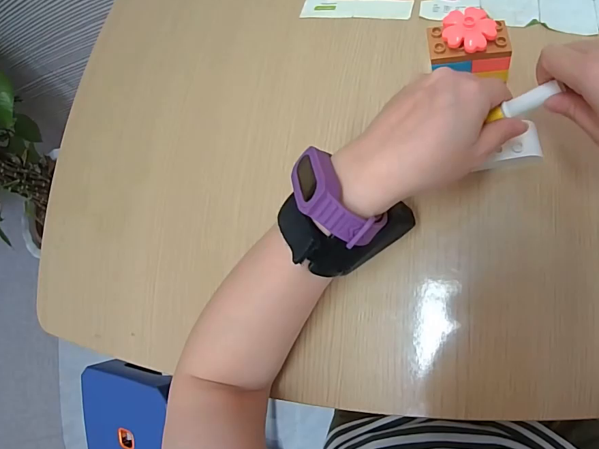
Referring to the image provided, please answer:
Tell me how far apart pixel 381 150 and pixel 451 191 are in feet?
0.386

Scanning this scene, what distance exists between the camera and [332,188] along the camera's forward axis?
225 mm

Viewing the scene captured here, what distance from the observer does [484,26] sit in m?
0.259

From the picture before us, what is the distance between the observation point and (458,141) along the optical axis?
0.221m

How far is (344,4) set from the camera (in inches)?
15.42

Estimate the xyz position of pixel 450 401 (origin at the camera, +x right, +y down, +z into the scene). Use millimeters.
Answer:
(110, 138, 288)

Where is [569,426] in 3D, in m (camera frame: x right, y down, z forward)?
(0.254, 0.208, 0.318)

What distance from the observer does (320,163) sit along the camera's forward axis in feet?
0.778

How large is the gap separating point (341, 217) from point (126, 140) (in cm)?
33.7

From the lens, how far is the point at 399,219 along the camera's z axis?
0.282 metres

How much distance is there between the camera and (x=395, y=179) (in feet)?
0.739

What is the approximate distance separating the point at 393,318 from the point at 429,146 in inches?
5.95

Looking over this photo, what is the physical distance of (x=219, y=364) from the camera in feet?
0.917

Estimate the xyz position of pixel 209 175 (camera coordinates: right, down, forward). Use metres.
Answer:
(-0.090, -0.047, 0.403)

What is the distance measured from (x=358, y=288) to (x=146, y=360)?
241 mm

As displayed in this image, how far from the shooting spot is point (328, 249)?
0.816 feet
